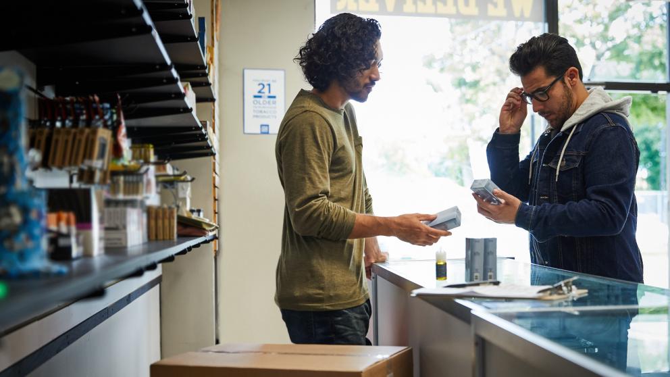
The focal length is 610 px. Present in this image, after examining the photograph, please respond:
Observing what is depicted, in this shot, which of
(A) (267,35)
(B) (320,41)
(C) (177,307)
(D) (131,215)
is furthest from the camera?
(A) (267,35)

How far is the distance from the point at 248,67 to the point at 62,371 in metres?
2.96

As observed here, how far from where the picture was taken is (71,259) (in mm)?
916

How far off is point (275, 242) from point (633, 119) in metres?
3.05

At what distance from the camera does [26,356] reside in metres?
1.39

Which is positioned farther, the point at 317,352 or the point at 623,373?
the point at 317,352

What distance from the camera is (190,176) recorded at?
287 centimetres

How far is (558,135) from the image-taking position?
87.3 inches

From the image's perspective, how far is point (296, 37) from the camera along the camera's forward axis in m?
4.33

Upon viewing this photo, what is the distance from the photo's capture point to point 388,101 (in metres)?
4.53

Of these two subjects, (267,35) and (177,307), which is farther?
(267,35)

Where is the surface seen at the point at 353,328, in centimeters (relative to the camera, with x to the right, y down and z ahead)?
(6, 42, 183)

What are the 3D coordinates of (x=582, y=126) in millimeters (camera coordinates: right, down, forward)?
(871, -217, 2150)

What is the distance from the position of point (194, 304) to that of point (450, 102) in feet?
8.45

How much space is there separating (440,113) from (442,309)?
10.3ft

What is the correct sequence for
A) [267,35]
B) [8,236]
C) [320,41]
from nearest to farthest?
[8,236] → [320,41] → [267,35]

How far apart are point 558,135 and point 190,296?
1.85 meters

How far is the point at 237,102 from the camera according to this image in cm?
426

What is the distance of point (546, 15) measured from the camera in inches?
184

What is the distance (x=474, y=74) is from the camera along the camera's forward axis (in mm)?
4645

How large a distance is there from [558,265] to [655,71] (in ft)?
11.2

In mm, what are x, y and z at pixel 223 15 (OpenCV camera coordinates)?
(-782, -1220, 4305)

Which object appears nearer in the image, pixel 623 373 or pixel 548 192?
pixel 623 373
